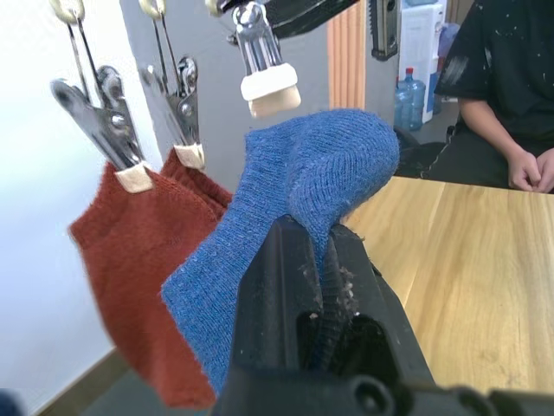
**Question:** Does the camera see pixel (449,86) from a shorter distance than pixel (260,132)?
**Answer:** no

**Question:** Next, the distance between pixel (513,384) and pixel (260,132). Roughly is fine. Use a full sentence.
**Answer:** The distance from pixel (513,384) to pixel (260,132) is 0.33 m.

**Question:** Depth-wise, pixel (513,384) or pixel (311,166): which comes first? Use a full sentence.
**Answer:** Between pixel (311,166) and pixel (513,384), the nearer to the camera turns out to be pixel (311,166).

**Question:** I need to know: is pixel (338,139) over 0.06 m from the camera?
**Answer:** yes

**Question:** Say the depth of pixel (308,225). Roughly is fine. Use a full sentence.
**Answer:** The distance between the lens and pixel (308,225) is 0.08 m.

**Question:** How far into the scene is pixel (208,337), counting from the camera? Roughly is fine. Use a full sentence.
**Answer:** The camera is separated from pixel (208,337) by 0.10 m.

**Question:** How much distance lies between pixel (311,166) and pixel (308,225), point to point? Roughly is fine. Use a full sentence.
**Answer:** In the real scene, pixel (311,166) and pixel (308,225) are separated by 0.02 m, point to point.

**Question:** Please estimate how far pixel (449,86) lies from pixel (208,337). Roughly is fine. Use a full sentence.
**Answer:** In the real scene, pixel (449,86) and pixel (208,337) are separated by 1.03 m, point to point.

